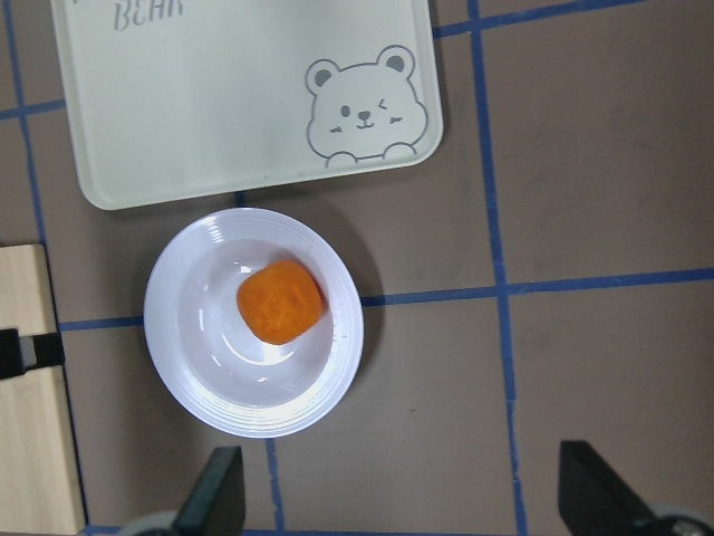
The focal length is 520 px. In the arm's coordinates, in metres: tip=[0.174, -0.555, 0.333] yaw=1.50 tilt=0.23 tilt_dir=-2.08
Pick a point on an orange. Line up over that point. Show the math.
Orange: at (279, 300)
Going straight down, the gripper lands at: (447, 322)
Gap right in the picture ≈ -0.139 m
Gap up in the picture ≈ 0.027 m
Picture right, in the arm's axes = (cos(yaw), sin(yaw)) = (cos(1.50), sin(1.50)) = (0.071, 0.997)
Picture up, in the arm's axes = (-sin(yaw), cos(yaw)) = (-0.997, 0.071)
Move = gap right * picture right + gap up * picture up = -0.139 * (0.071, 0.997) + 0.027 * (-0.997, 0.071) = (-0.037, -0.137) m
New position = tip + move = (0.174, -0.555) + (-0.037, -0.137) = (0.137, -0.692) m
Distance to move = sqrt((-0.037)^2 + (-0.137)^2) = 0.142 m
Already lined up (within 0.02 m)? 0.142 >= 0.02, so no
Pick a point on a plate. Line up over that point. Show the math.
Plate: at (251, 388)
Going straight down, the gripper lands at: (447, 322)
Gap right in the picture ≈ -0.195 m
Gap up in the picture ≈ -0.064 m
Picture right, in the arm's axes = (cos(yaw), sin(yaw)) = (cos(1.50), sin(1.50)) = (0.071, 0.997)
Picture up, in the arm's axes = (-sin(yaw), cos(yaw)) = (-0.997, 0.071)
Move = gap right * picture right + gap up * picture up = -0.195 * (0.071, 0.997) + (-0.064) * (-0.997, 0.071) = (0.050, -0.199) m
New position = tip + move = (0.174, -0.555) + (0.050, -0.199) = (0.224, -0.754) m
Distance to move = sqrt(0.050^2 + (-0.199)^2) = 0.205 m
Already lined up (within 0.02 m)? 0.205 >= 0.02, so no
